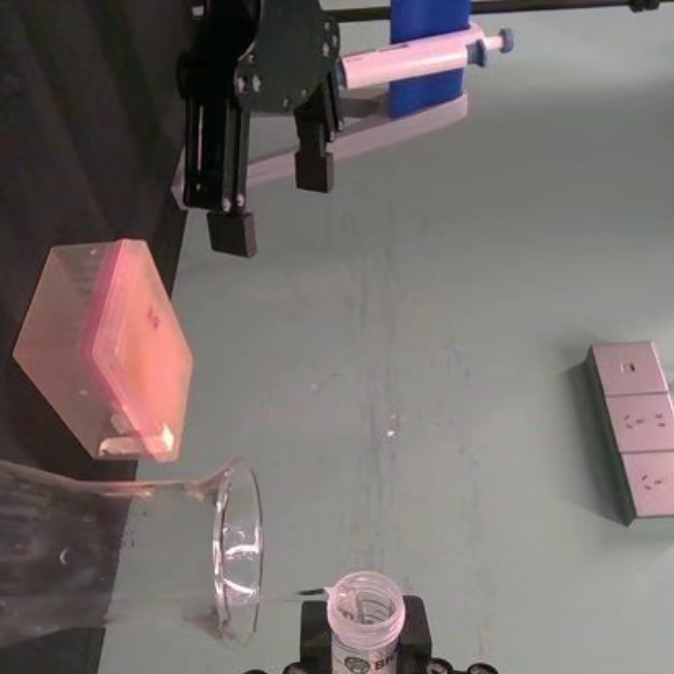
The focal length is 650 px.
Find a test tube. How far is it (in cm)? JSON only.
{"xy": [366, 607], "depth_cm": 15.0}
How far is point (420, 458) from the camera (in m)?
0.840
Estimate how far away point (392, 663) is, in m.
0.146
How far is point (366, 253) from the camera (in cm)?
102.6
